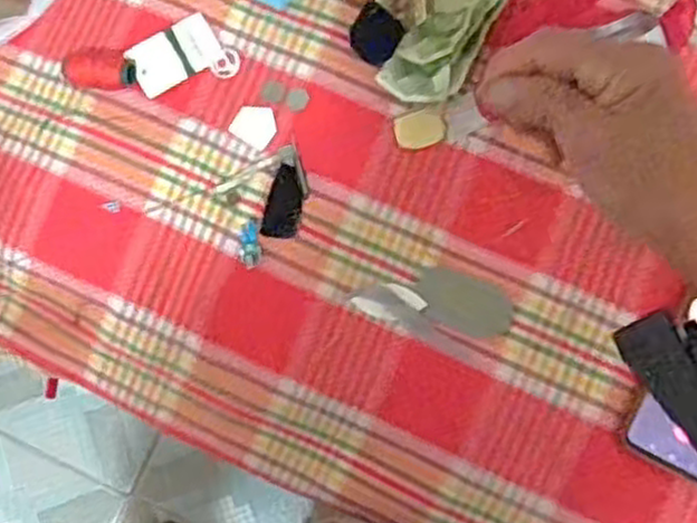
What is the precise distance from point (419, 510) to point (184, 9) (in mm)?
434

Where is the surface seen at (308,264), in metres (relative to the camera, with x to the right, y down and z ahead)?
(-0.031, 0.002, 0.636)

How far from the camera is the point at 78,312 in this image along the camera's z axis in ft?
2.088

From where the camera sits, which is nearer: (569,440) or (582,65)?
(582,65)

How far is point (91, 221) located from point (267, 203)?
13.7 cm

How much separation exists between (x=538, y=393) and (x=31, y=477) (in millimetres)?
874

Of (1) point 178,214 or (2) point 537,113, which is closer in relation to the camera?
(2) point 537,113

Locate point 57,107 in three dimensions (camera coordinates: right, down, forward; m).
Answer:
(-0.231, -0.122, 0.641)

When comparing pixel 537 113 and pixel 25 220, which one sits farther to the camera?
pixel 25 220

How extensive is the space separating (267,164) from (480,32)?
0.194m

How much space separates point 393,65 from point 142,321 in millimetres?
280

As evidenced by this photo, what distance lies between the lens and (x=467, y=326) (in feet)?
2.107

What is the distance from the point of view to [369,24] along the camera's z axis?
655 millimetres

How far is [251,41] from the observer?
661mm

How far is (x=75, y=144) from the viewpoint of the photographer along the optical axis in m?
0.632

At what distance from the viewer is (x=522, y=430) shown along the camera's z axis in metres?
0.639

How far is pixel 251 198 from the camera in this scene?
0.640m

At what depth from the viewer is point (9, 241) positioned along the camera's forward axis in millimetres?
621

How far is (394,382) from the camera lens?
641 millimetres

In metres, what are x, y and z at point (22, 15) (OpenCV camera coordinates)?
(-0.267, -0.202, 0.658)

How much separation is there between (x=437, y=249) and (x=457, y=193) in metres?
0.049
